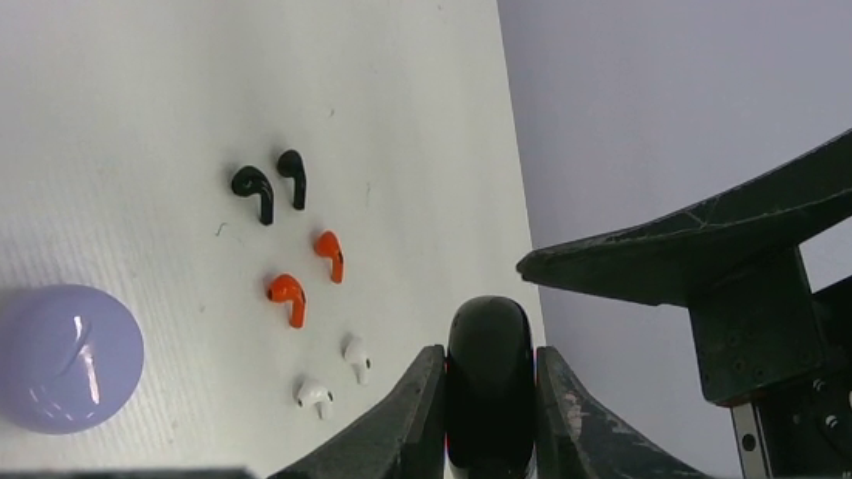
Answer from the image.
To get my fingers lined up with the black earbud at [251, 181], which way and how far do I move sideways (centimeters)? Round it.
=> left: 12 cm
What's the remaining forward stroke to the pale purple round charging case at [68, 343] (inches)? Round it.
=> 1 in
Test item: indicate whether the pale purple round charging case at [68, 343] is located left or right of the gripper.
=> left
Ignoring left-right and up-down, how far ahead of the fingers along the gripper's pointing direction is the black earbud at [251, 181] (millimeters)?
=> 142 mm
